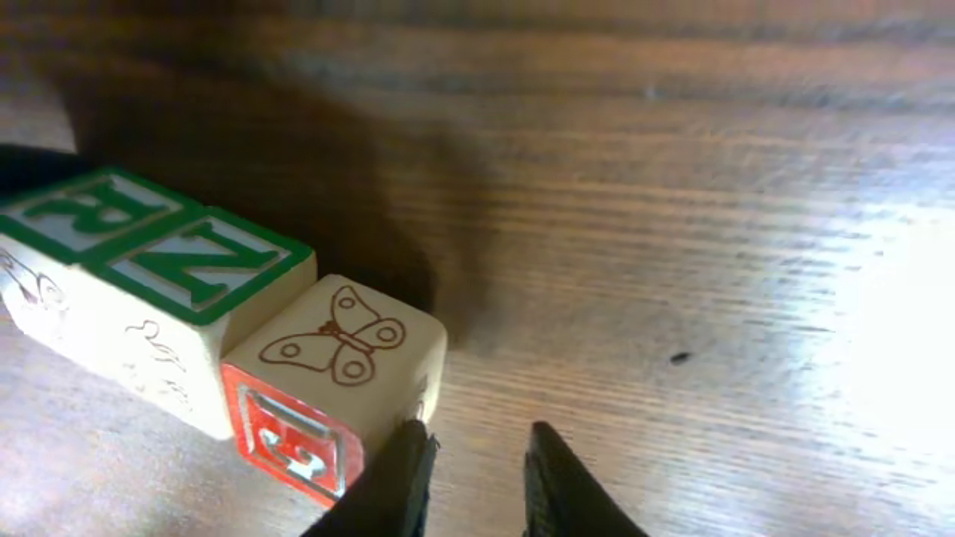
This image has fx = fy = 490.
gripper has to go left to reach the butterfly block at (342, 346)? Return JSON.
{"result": true}

